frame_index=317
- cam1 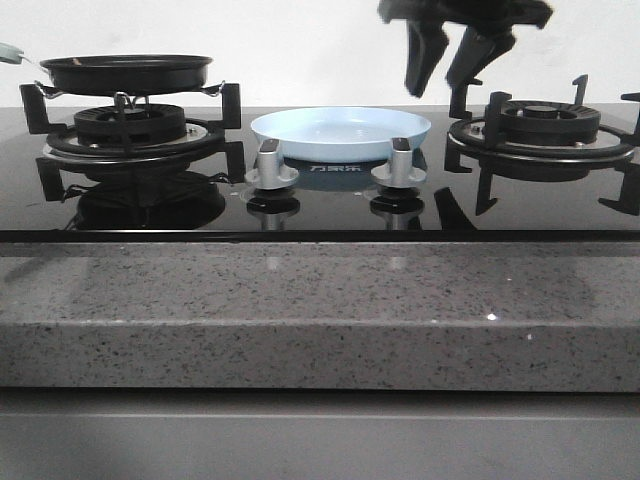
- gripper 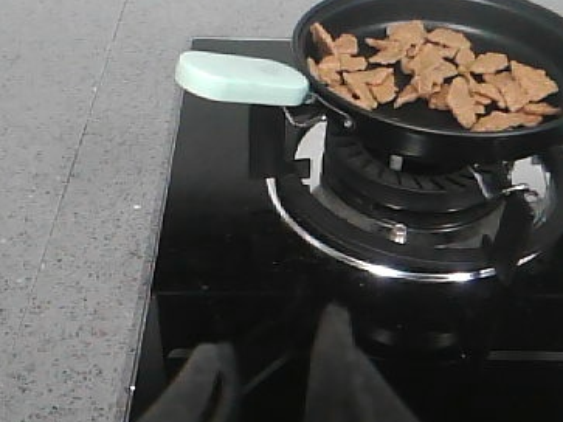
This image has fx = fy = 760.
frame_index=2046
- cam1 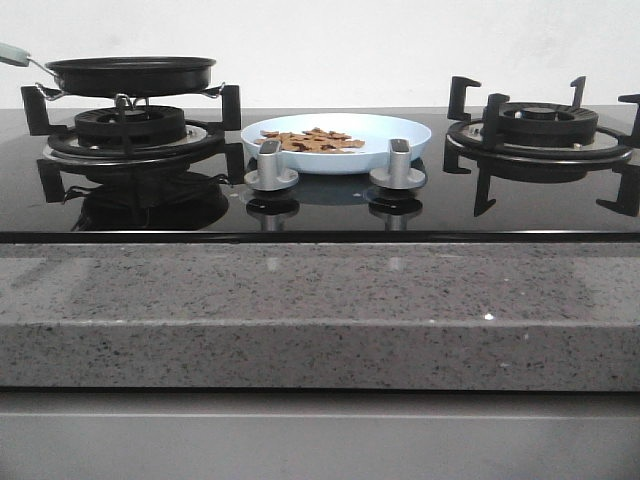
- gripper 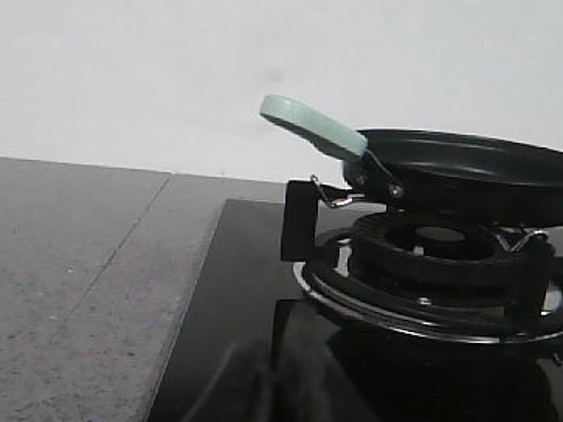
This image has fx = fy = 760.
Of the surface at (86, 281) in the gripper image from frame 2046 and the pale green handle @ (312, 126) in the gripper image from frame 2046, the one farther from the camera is the surface at (86, 281) in the gripper image from frame 2046.
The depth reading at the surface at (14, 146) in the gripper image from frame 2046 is 742 millimetres.
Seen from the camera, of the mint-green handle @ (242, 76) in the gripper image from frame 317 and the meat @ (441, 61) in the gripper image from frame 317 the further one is the meat.
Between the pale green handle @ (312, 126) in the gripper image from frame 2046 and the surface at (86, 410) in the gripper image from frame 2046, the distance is 167 millimetres.
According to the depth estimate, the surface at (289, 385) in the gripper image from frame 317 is 344 millimetres from the camera.
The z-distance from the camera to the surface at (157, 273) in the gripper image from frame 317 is 397 millimetres.
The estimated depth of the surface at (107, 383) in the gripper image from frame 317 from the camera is 348 millimetres.
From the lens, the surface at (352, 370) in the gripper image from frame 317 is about 108 millimetres away.
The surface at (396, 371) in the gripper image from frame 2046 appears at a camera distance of 365 millimetres.
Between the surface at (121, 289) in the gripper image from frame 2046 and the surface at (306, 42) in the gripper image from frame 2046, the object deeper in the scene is the surface at (306, 42) in the gripper image from frame 2046.
